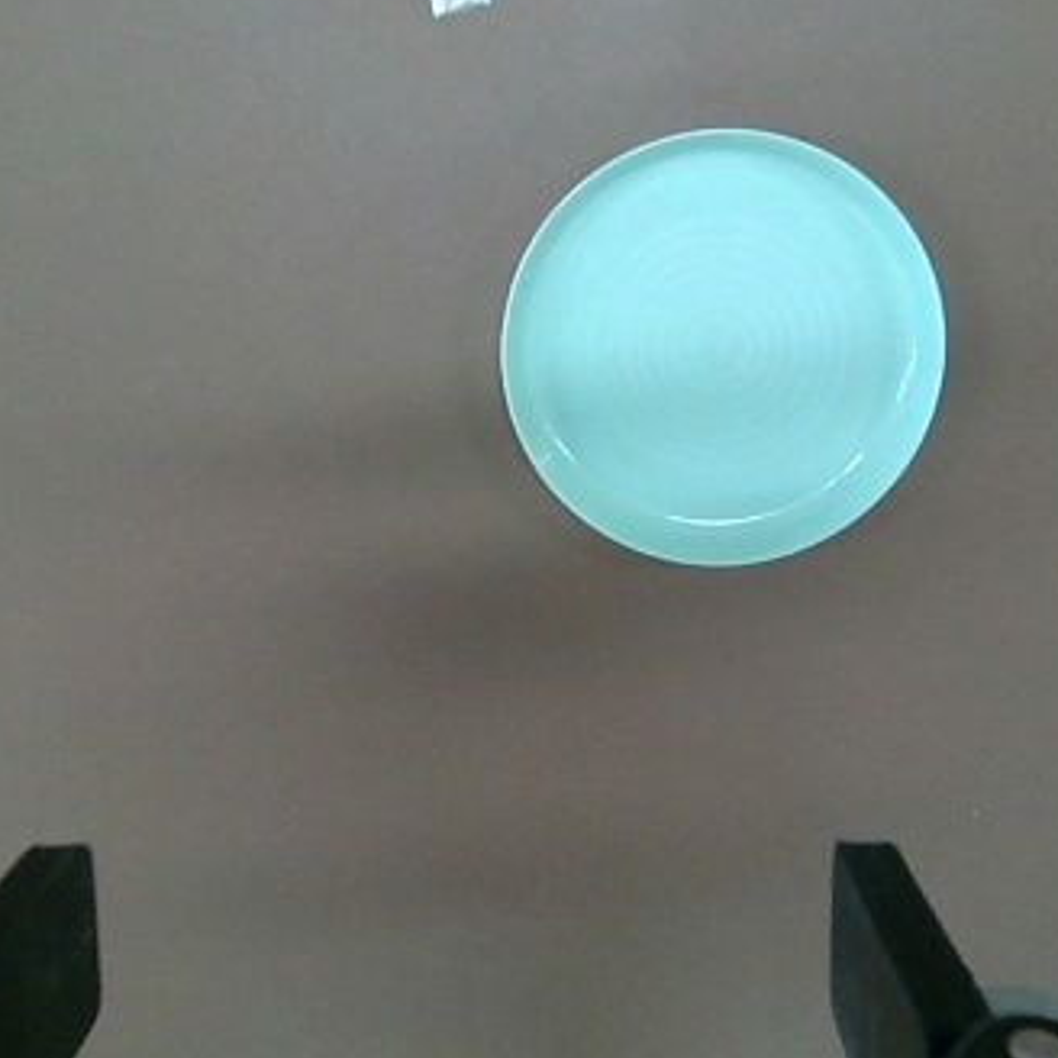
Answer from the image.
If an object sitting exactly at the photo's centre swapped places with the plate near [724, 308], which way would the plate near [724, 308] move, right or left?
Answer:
Left.
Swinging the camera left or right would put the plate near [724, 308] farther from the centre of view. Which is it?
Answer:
Left.
